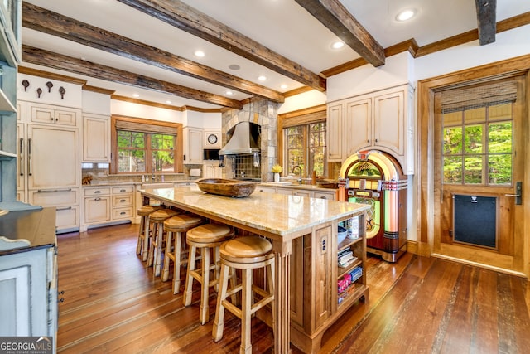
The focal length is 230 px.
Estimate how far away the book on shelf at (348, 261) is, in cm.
192.6
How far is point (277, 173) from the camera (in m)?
5.008
